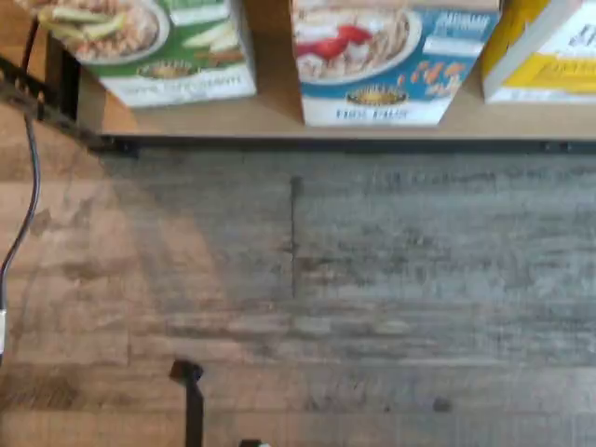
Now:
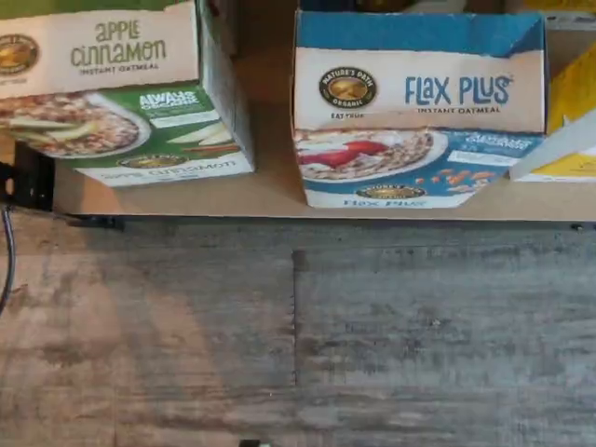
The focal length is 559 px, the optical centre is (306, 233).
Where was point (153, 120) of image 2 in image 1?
[172, 14]
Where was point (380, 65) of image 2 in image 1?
out of view
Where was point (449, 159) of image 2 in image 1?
[424, 49]
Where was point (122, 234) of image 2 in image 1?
[136, 162]
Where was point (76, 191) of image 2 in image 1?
[98, 111]
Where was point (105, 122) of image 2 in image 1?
[132, 15]
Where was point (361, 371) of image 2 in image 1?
[352, 285]
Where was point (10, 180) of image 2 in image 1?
[41, 92]
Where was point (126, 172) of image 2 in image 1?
[144, 86]
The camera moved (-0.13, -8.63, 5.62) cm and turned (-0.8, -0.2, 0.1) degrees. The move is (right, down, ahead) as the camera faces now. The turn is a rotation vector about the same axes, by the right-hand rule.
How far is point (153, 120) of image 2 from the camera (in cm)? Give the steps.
In image 1: (172, 14)
Lens distortion: small
Without the rotation = (172, 14) rotated by (0.8, 0.2, -0.1) degrees = (173, 5)
Parallax in y = 5 - 120 = -115 px
Pixels from centre = 5 - 233 = -228 px
Depth = (focal length · move down - pixels from centre · move ahead) / parallax = (559 · (-8.63) - (-228) · 5.62) / (-115) = (-4824.17 - (-1281.36)) / (-115) = -3542.81 / (-115) = 30.8 cm
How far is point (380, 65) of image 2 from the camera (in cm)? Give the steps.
In image 1: out of view, so can't triangulate
Depth ≈ 28.3 cm
